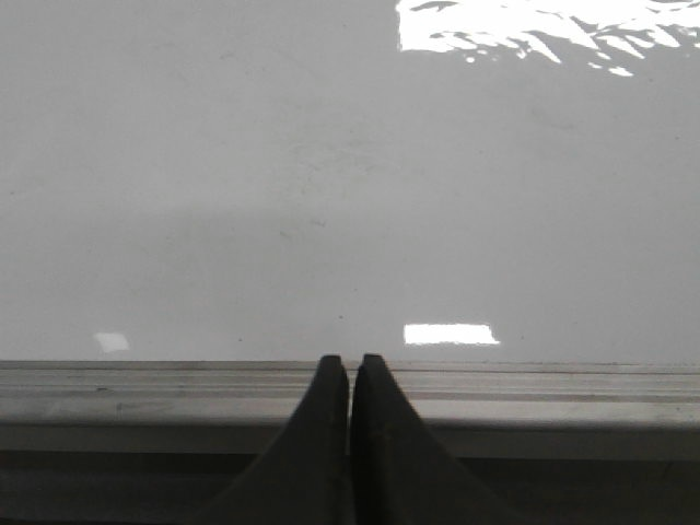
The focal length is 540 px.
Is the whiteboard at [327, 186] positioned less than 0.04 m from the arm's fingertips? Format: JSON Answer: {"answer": false}
